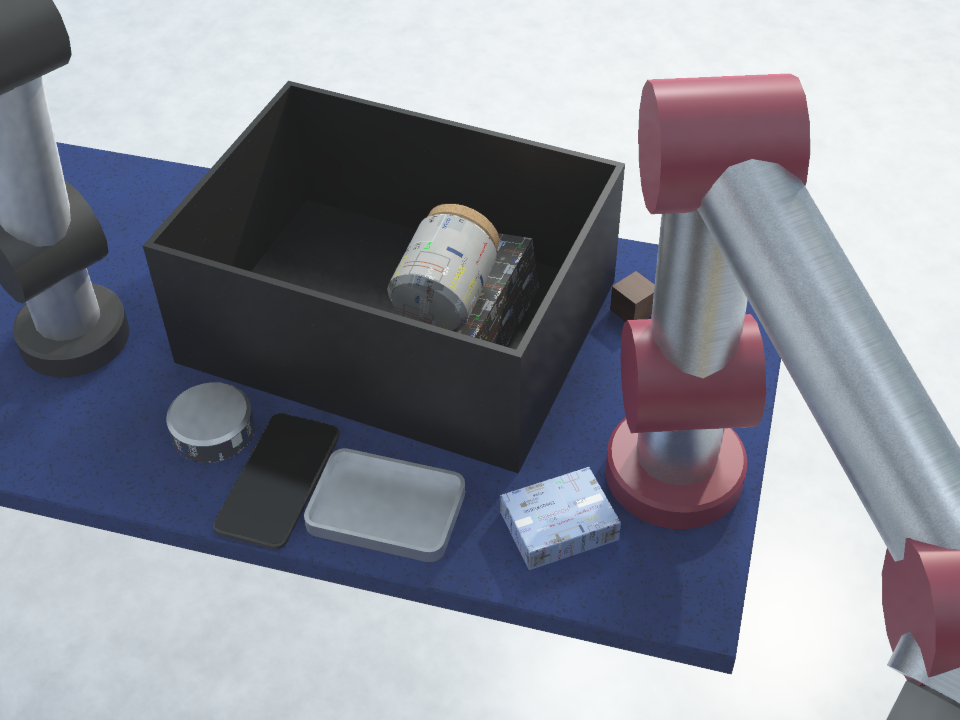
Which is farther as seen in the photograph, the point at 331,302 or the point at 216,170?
the point at 216,170

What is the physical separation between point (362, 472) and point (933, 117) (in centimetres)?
201.7

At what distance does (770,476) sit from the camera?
215.1 cm

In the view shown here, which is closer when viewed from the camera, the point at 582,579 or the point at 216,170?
the point at 582,579

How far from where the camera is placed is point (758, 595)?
1992mm

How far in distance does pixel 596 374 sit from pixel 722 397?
0.265 metres

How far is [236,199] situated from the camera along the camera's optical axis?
1396mm

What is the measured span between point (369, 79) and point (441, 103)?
19.3 cm

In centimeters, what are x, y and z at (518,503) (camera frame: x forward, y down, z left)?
(121.5, 13.6, -3.7)

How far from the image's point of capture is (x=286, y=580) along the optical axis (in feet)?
6.626

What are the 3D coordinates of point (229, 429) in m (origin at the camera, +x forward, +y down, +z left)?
(1.273, 0.069, 0.250)

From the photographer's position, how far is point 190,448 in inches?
50.01

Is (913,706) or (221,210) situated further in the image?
(221,210)

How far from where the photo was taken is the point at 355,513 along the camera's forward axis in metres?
1.241

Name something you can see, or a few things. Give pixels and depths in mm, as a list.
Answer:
- box (559, 518): 1203 mm
- jar (445, 267): 1244 mm

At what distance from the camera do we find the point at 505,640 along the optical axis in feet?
6.374

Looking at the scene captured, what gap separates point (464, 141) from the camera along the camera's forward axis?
139.6 cm

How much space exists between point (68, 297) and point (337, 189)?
0.356 meters
